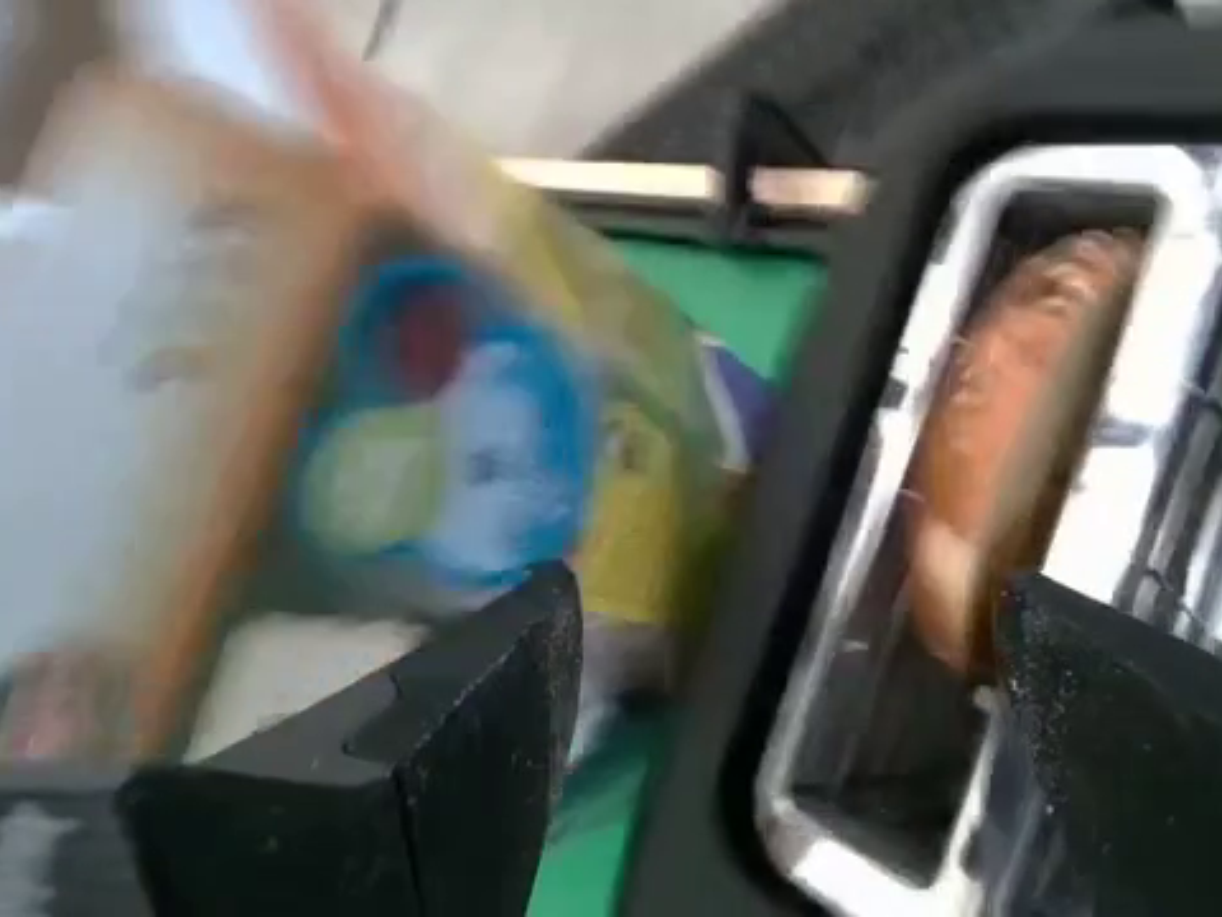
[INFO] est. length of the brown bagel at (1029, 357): 85 mm.
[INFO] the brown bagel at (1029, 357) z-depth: 148 mm.
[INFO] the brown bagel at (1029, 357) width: 27 mm.
